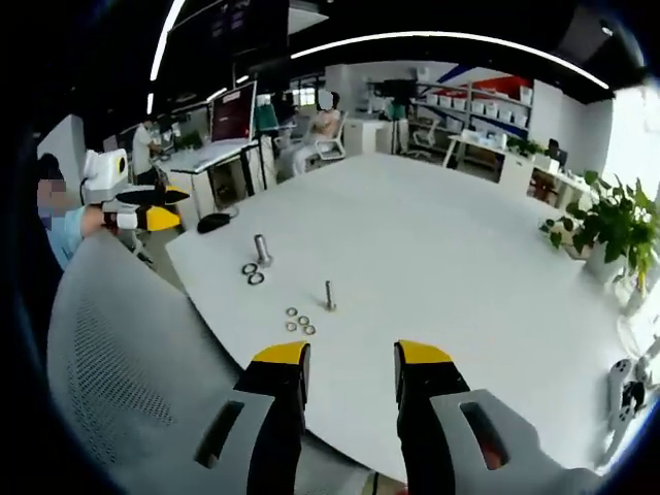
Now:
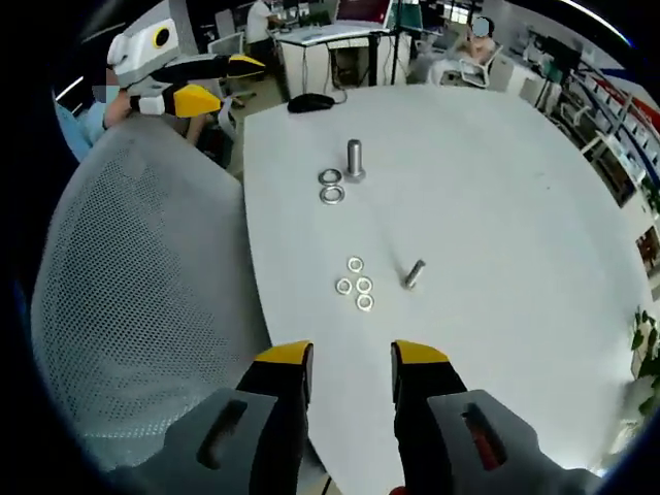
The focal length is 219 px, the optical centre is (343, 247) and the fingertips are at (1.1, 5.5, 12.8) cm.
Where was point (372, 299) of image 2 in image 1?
[313, 327]
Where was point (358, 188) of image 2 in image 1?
[272, 268]
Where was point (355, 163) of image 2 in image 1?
[263, 251]
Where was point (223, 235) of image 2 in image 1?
[185, 326]
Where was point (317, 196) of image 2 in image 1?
[245, 283]
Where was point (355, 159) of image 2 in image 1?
[262, 248]
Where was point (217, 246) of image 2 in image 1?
[186, 333]
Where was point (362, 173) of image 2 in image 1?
[271, 258]
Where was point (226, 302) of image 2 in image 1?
[203, 364]
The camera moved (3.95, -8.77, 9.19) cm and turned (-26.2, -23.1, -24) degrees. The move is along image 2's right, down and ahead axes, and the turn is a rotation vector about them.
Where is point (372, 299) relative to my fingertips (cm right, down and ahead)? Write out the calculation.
Same point in image 1: (313, 327)
Lens distortion: small
With the camera's turn undone = (313, 327) rotated by (26.2, 23.1, 24) degrees = (393, 226)
Disparity in y = 226 - 299 = -73 px
Pixels from centre = 226 - 247 = -21 px
Depth = (focal length × move down - pixels from centre × move ahead) / disparity = (219 × (-8.77) - (-21) × 9.19) / (-73) = (-1920.63 - (-192.99)) / (-73) = -1727.64 / (-73) = 23.7 cm
Right of the camera ≈ 3.2 cm
Down from the camera ≈ 5.8 cm
Offset = (right, down, depth) - fingertips = (3.2, 5.8, 23.7) - (1.1, 5.5, 12.8) = (2.1, 0.3, 10.9) cm
Between the fingers? no
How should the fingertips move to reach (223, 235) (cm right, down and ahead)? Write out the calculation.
Same point in image 1: (185, 326)
Lens distortion: too large to triangulate
Depth ≈ 27.7 cm
Right of the camera ≈ -17.1 cm
Down from the camera ≈ -1.7 cm
Offset = (right, down, depth) - fingertips = (-17.1, -1.7, 27.7) - (1.1, 5.5, 12.8) = (-18.2, -7.2, 14.9) cm
Between the fingers? no
